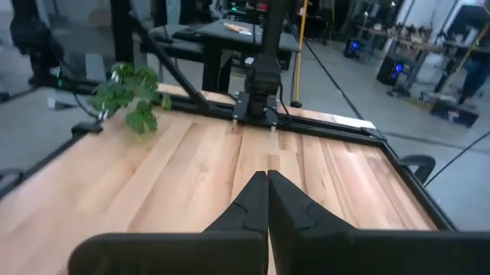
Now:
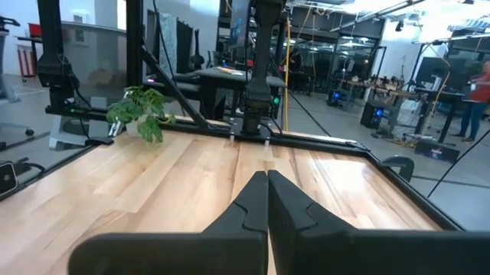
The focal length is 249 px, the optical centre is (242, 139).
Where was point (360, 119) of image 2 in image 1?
[376, 74]
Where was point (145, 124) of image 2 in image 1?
[135, 113]
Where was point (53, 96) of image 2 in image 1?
[35, 66]
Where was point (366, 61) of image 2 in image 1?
[393, 4]
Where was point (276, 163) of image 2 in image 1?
[281, 158]
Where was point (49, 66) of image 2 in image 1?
[24, 34]
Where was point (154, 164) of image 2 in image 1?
[146, 162]
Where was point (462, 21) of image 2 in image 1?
out of view
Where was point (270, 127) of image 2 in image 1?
[278, 107]
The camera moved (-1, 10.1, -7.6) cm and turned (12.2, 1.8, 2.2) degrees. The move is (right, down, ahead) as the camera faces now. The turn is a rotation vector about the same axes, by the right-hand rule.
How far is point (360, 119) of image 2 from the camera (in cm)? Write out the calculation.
Match in image 1: (376, 74)
Lens distortion: small
Corrected for the turn = (376, 74) rotated by (-12.2, -1.8, -2.2) degrees = (360, 124)
Parallax in y = 124 - 119 = 5 px, too small to triangulate
Estimated depth ≈ 579.8 cm
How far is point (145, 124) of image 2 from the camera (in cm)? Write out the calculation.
Match in image 1: (135, 113)
Lens distortion: small
Corrected for the turn = (135, 113) rotated by (-12.2, -1.8, -2.2) degrees = (125, 171)
Parallax in y = 171 - 124 = 47 px
Pixels from centre = 171 - 139 = 32 px
Depth = (focal length × move down - pixels from centre × move ahead) / parallax = (249 × 10.1 - 32 × (-7.6)) / 47 = (2514.9 - (-243.2)) / 47 = 2758.1 / 47 = 58.7 cm
